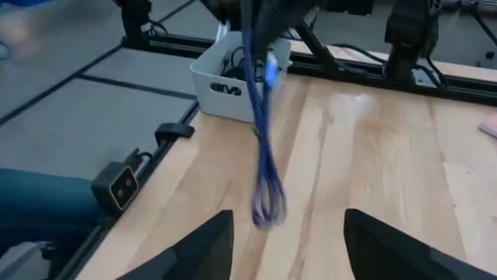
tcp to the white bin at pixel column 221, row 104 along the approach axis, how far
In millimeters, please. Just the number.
423
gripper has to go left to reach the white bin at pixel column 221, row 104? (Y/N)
Y
